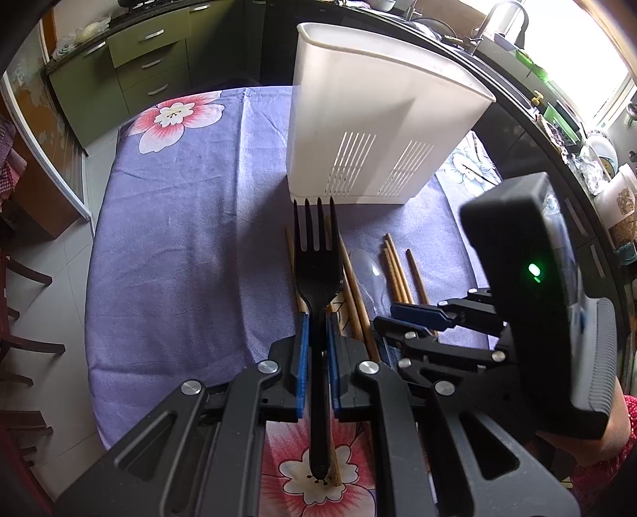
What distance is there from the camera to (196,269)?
0.193 m

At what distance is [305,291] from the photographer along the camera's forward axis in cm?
12.9

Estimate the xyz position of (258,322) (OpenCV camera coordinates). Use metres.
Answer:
(-0.046, 0.049, 0.186)

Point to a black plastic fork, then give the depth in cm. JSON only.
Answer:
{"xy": [317, 274], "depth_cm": 13.3}

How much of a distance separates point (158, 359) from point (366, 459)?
193 mm

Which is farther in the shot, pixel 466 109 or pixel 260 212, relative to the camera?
pixel 260 212

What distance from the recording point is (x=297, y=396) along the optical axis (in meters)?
0.071

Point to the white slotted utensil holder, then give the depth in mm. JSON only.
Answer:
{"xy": [382, 119], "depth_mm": 139}

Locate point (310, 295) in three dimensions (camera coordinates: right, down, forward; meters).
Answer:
(-0.003, 0.018, 0.128)

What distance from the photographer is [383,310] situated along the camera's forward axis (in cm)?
20.8

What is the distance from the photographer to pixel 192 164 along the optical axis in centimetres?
23.5

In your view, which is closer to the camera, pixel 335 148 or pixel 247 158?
pixel 335 148

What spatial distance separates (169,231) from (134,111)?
5.513ft

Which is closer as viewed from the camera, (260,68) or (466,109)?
(466,109)

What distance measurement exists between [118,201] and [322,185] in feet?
0.749

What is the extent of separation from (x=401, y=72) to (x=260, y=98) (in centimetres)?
27.2

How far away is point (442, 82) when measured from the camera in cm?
10.6

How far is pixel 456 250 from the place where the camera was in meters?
0.249

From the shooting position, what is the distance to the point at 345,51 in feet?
0.295

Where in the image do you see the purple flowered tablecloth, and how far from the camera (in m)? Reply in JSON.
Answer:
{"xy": [179, 254], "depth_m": 0.195}
